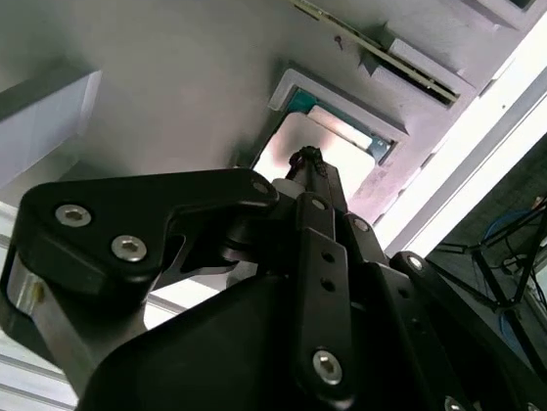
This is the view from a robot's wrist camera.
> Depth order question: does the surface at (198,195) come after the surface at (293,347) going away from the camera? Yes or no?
Yes.
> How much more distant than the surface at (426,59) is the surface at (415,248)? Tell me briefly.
By about 0.080 meters.
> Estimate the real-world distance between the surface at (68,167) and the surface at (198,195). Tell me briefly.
Around 0.123 meters.
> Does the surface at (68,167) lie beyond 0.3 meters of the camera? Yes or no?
No.
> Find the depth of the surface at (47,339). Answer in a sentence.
Its depth is about 0.076 meters.
